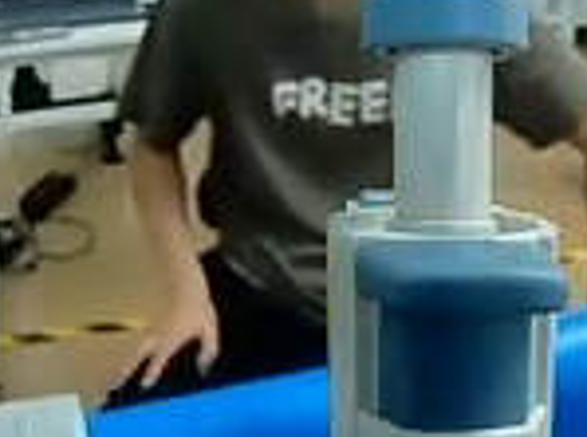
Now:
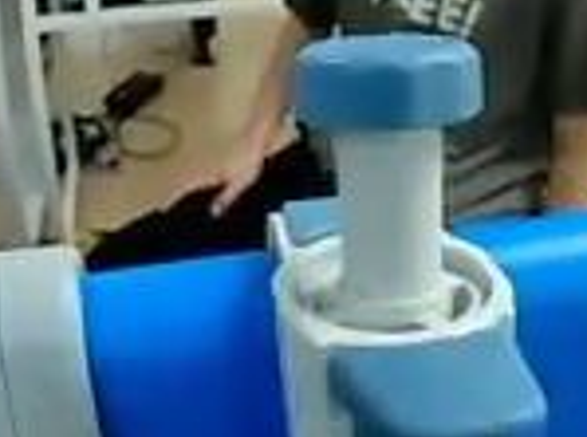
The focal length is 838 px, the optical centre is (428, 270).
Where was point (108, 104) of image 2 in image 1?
[22, 207]
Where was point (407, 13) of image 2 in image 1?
[304, 113]
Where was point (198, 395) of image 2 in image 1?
out of view
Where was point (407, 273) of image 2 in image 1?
moved
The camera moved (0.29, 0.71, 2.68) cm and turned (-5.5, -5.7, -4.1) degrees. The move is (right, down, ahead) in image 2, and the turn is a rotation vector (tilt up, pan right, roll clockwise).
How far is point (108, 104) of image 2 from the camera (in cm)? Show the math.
Same point in image 1: (22, 207)
Lens distortion: too large to triangulate
Estimated depth: about 238.8 cm
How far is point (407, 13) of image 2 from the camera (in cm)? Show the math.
Same point in image 1: (304, 113)
Lens distortion: too large to triangulate
Estimated depth: about 95.2 cm
